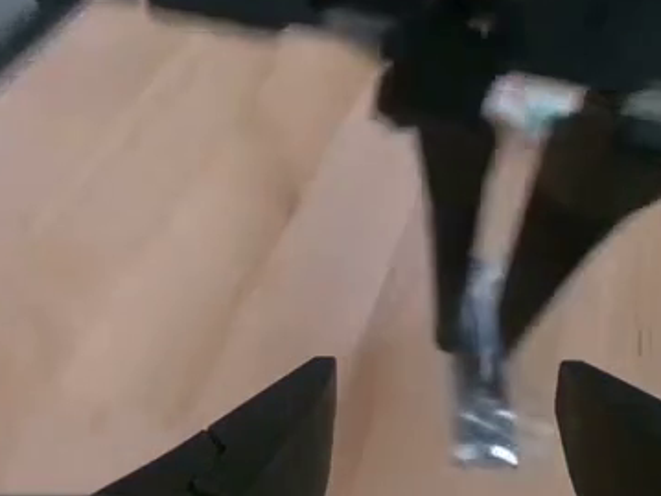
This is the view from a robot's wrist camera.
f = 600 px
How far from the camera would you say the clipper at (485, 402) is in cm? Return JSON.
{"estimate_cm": 15.0}
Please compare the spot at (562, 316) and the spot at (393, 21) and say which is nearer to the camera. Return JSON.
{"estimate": "spot at (393, 21)"}
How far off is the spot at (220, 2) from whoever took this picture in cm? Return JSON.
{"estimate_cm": 12.4}
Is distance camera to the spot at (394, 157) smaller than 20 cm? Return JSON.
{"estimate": false}
